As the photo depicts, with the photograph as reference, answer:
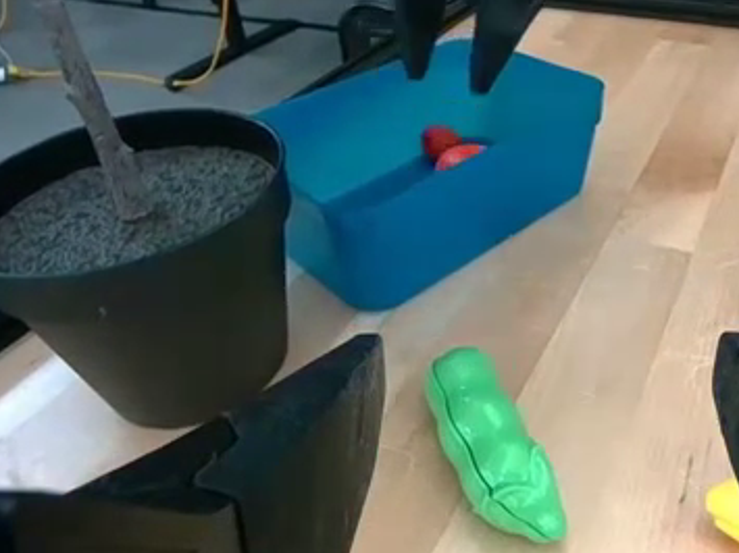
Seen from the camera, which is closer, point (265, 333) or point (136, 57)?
point (265, 333)

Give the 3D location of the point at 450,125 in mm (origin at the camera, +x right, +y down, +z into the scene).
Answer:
(56, -103, 453)

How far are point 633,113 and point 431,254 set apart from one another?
235mm

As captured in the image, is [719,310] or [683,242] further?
[683,242]

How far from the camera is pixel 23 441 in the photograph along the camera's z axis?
1.020ft

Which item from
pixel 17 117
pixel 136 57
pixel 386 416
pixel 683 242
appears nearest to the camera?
pixel 386 416

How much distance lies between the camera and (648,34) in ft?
1.92

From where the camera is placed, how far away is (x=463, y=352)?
0.27 m

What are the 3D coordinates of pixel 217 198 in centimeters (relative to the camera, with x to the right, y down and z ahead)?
(-6.0, -3.2, 28.5)

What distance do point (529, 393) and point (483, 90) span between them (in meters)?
0.15

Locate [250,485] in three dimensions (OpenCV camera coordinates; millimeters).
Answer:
(-11, 19, 66)

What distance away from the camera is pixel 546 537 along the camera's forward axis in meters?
0.22

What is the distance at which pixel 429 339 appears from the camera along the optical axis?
318 millimetres

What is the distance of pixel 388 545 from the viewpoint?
0.24 metres

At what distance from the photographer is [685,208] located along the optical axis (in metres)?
0.37

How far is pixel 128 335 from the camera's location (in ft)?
0.82

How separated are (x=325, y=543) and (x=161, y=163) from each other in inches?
9.98

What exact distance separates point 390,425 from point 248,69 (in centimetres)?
277.2

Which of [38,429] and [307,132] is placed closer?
[38,429]

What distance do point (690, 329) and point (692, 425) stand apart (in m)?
0.06

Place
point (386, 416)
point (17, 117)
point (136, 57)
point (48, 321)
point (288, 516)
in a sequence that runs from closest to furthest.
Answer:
point (288, 516)
point (48, 321)
point (386, 416)
point (17, 117)
point (136, 57)

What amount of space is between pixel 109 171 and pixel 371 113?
19.4 centimetres

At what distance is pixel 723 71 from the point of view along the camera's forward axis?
0.50 metres
